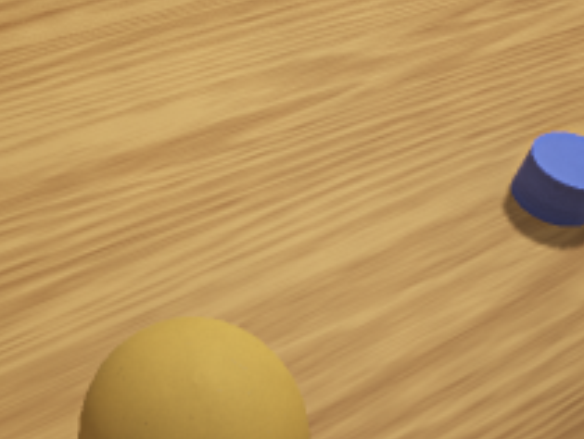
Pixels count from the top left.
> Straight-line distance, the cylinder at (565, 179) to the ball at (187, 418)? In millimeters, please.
180 mm.
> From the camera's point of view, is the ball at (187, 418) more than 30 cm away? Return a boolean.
False
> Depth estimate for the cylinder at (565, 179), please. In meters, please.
0.263 m.
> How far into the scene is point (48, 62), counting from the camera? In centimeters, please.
29.6 cm.
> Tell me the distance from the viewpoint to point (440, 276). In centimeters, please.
25.0 cm.
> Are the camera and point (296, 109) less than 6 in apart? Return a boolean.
False
